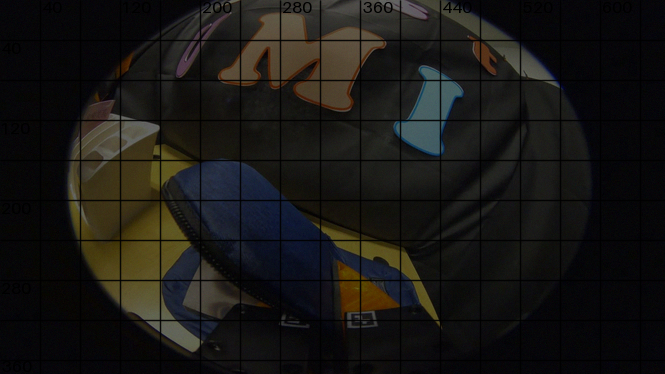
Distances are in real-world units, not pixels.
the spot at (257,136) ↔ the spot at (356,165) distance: 0.263 m.
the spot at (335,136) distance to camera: 0.400 m.
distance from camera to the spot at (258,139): 0.399 m.
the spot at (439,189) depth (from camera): 0.455 m.
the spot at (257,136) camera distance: 0.396 m.
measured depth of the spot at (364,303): 0.086 m.
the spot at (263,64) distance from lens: 0.302 m.
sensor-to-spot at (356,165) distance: 0.429 m.
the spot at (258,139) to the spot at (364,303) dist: 0.433 m.
